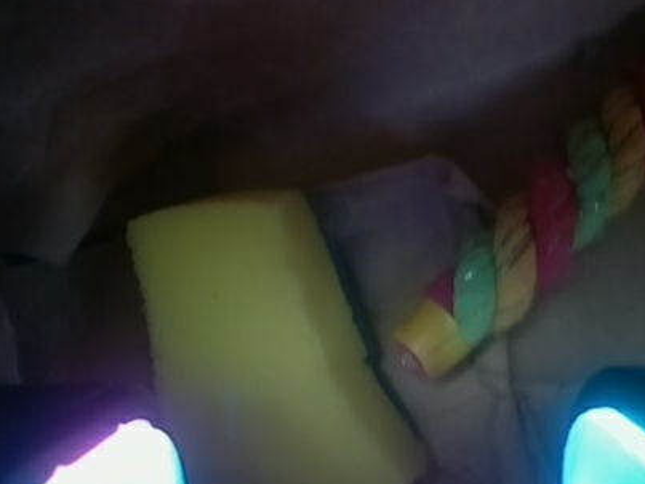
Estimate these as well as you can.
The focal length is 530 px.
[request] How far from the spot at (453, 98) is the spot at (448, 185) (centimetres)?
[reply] My estimate is 2.0cm.
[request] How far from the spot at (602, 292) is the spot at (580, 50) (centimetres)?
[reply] My estimate is 5.9cm.
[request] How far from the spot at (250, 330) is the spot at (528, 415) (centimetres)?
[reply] My estimate is 7.2cm.
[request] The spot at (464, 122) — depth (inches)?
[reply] It's roughly 4.9in from the lens.
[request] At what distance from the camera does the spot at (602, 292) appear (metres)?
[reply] Roughly 0.128m from the viewpoint.
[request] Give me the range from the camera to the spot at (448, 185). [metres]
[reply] Looks like 0.121m.
